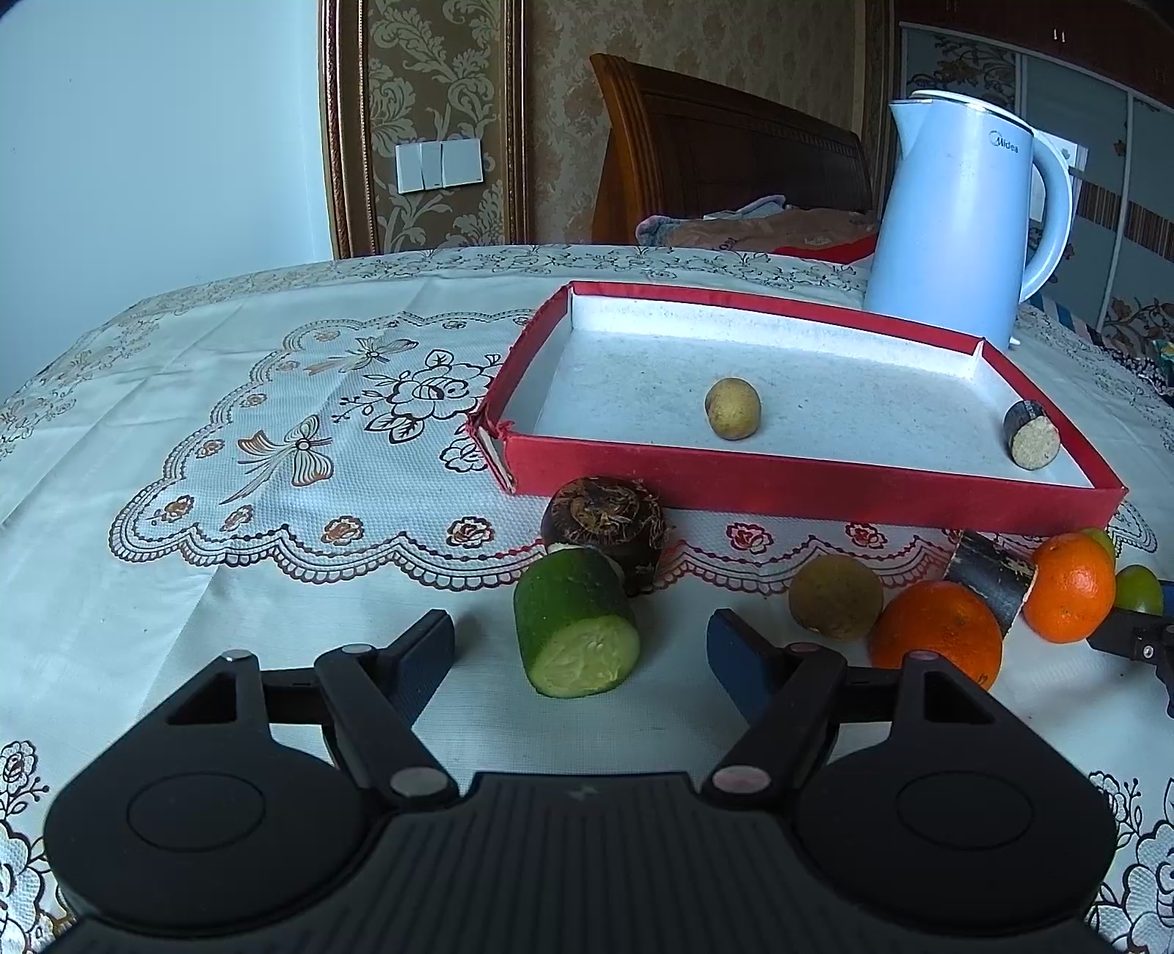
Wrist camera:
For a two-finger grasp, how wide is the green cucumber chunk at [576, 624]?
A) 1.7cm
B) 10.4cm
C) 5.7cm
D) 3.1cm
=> D
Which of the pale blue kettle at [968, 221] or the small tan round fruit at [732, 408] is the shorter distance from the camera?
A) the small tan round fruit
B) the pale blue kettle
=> A
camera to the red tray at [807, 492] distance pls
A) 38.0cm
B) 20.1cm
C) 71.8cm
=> B
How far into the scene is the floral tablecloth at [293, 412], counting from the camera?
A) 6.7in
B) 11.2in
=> B
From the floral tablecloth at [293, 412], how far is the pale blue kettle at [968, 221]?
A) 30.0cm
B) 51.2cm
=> B
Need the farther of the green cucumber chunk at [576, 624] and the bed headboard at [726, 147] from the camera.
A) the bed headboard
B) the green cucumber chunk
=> A
